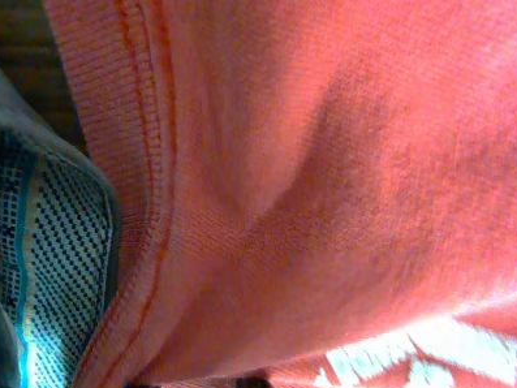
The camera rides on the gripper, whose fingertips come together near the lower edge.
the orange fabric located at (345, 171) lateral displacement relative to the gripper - 3 cm to the right
